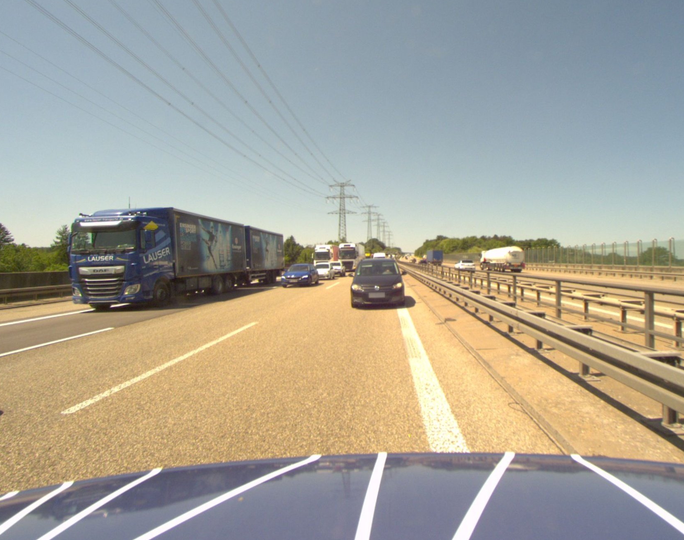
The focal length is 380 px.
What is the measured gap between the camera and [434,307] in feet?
38.9

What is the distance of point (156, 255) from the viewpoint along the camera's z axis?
14978 mm

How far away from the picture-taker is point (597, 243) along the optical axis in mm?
40082

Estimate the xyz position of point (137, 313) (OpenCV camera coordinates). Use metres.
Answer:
(-7.12, 1.55, 14.22)

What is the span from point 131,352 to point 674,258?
124ft

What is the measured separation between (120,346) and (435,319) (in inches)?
289

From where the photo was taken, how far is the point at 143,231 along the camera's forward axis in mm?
14318

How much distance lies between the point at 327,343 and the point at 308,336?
984 mm

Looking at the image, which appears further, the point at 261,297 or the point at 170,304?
the point at 261,297

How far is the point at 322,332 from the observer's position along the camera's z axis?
908 centimetres

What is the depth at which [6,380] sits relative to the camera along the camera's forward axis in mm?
6471

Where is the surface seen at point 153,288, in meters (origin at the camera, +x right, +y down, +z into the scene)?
(-6.82, 0.69, 14.65)

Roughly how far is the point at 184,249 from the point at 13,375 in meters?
10.5

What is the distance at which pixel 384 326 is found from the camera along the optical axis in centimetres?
933

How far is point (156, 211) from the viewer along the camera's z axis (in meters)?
15.4

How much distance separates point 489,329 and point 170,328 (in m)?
8.35

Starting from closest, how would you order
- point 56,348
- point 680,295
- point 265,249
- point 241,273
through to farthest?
point 56,348 → point 680,295 → point 241,273 → point 265,249

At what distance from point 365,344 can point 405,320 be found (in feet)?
9.66

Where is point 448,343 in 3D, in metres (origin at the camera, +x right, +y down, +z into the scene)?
(2.11, 1.44, 7.20)

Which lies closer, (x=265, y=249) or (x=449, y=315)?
(x=449, y=315)

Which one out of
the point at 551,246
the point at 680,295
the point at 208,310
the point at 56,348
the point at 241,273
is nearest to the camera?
the point at 56,348

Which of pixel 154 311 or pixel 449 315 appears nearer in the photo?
pixel 449 315

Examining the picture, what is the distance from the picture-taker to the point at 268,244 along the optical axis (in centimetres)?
2800
